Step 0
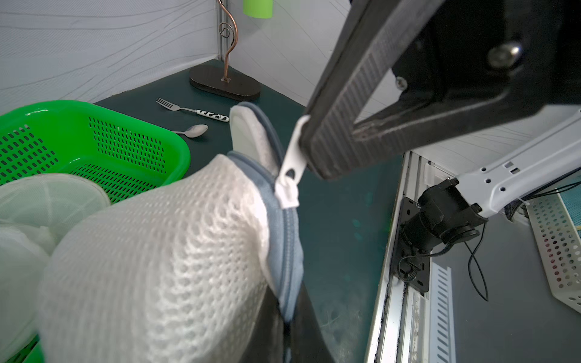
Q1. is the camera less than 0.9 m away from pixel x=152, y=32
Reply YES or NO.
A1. YES

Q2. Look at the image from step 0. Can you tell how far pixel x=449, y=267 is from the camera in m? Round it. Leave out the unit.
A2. 0.42

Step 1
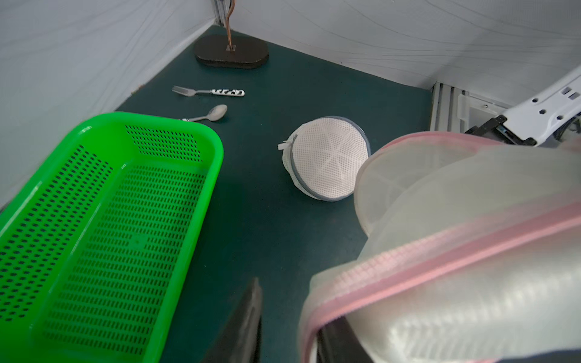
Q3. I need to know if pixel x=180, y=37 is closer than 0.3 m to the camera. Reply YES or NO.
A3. NO

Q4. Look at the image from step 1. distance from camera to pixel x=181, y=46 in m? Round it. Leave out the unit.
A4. 0.62

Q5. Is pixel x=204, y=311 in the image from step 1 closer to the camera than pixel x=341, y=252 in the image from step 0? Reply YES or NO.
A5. YES

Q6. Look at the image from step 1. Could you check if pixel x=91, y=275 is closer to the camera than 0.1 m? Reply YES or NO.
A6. NO

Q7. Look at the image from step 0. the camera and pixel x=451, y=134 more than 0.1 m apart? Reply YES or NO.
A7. NO

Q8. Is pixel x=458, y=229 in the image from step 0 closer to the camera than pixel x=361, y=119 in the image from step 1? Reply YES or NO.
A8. YES

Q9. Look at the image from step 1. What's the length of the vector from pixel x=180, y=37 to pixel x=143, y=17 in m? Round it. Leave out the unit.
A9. 0.12

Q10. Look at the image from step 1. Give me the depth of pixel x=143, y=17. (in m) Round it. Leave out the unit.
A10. 0.51

